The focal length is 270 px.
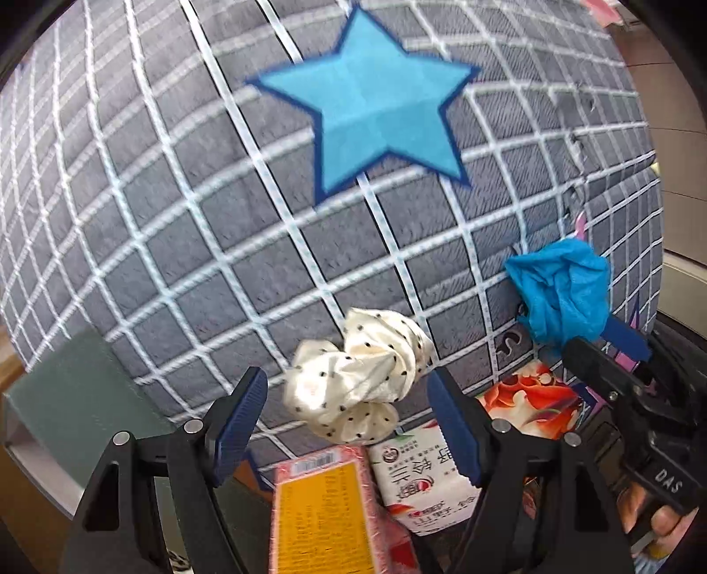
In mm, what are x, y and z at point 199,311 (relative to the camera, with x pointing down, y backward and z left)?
(6, -149, 90)

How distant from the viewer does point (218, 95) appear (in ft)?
0.35

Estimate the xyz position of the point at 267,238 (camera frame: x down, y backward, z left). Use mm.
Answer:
(-35, -141, 44)

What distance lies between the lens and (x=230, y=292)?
14.8 centimetres

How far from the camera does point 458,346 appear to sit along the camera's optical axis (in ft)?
0.59

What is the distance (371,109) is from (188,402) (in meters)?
0.23

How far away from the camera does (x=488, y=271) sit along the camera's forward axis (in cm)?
16.4

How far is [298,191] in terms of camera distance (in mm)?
135

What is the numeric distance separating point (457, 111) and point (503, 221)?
78 millimetres

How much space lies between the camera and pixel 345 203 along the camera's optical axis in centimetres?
14.0

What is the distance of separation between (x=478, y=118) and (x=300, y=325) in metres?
0.17

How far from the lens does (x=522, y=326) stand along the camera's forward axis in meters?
0.18

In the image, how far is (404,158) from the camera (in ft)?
0.44

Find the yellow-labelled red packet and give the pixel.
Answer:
(318,512)

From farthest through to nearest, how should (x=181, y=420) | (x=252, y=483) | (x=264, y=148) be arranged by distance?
(x=252, y=483), (x=181, y=420), (x=264, y=148)

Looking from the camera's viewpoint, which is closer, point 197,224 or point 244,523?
point 197,224

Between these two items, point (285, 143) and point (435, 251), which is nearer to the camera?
point (285, 143)

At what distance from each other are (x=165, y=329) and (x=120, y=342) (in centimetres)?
4.8
